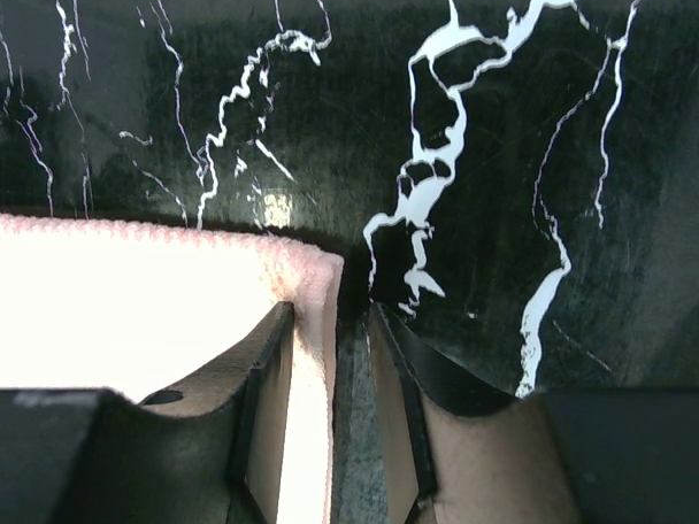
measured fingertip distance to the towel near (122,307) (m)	0.08
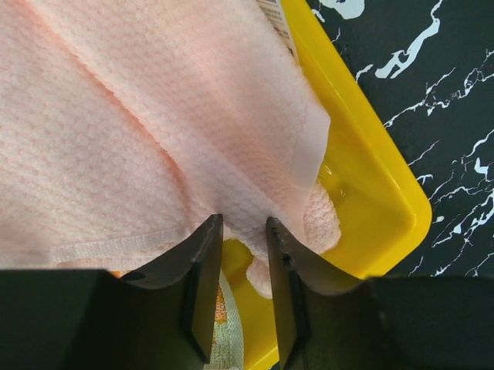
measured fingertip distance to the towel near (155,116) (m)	0.07
